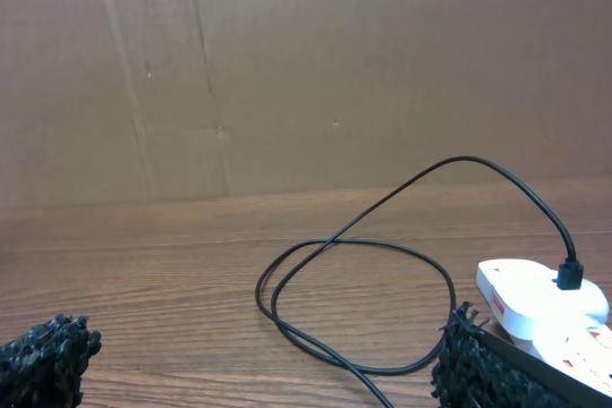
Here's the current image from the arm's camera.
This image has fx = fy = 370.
jaw tips to the white adapter at (554,319) forward along the approach axis	0.134 m
the white adapter at (554,319) L/R of the gripper	right
